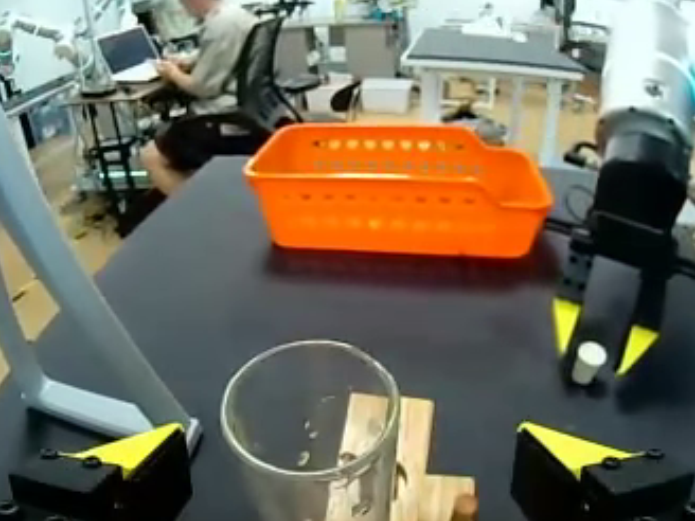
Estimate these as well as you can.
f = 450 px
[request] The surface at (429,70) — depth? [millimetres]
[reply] I'd estimate 1549 millimetres.
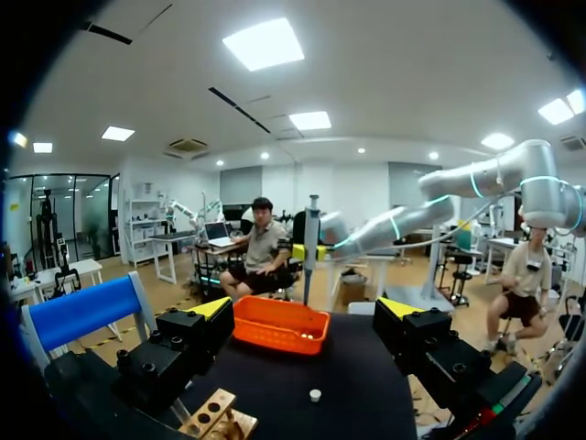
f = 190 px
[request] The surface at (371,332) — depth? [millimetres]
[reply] I'd estimate 539 millimetres.
